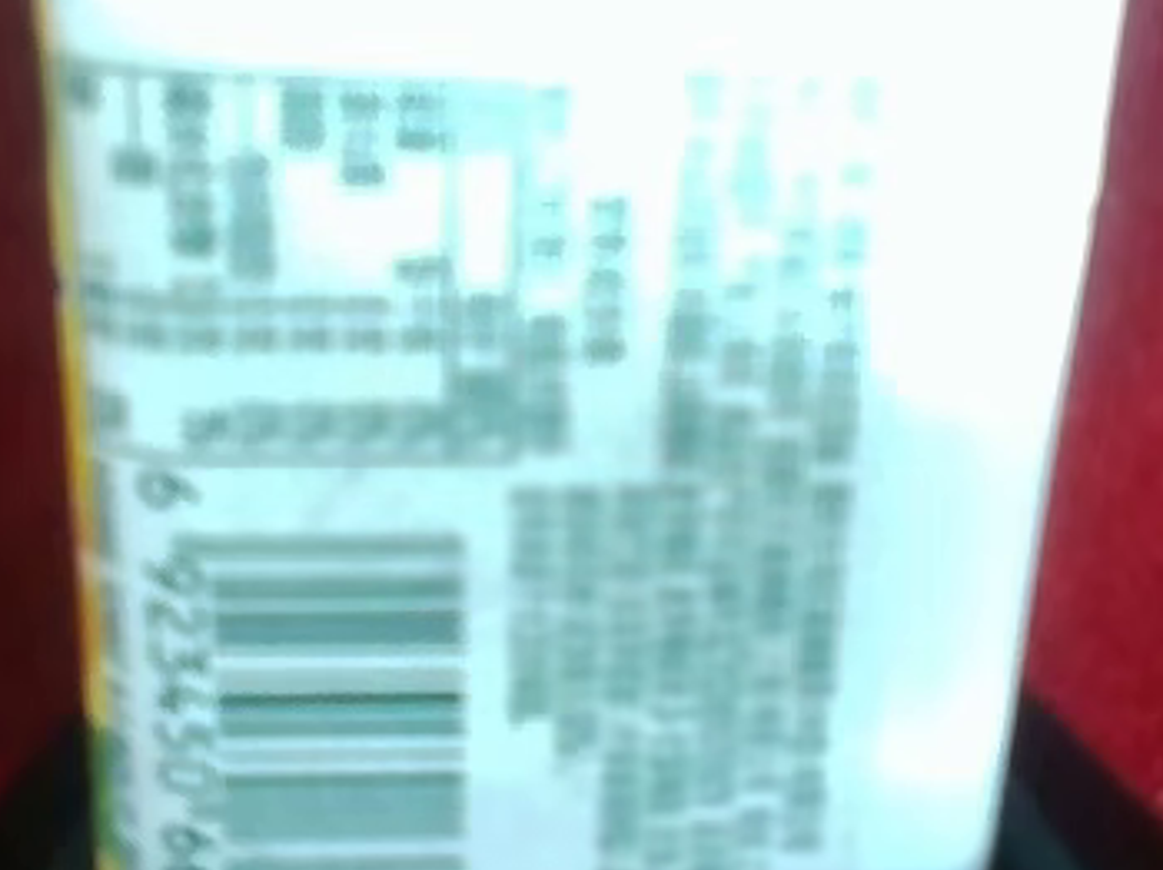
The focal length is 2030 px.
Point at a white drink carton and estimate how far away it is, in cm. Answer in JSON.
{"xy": [579, 373], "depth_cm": 8.4}
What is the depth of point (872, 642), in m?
0.09
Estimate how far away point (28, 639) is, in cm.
13.1
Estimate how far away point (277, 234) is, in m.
0.08
